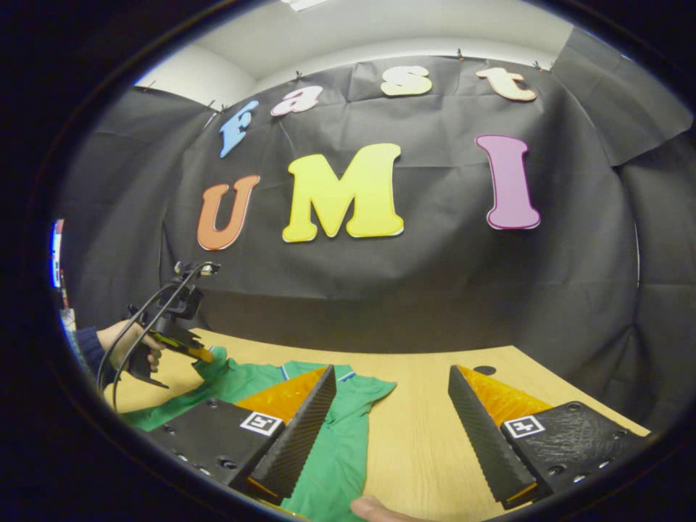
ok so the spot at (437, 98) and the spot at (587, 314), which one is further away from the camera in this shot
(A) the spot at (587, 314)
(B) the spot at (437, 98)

B

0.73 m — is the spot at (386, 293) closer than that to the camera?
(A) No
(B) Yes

B

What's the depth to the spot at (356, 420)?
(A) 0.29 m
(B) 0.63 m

A

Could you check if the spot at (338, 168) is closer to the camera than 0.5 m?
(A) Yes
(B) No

B

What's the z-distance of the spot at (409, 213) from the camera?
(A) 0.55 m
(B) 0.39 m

A

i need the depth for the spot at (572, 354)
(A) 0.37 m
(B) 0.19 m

A

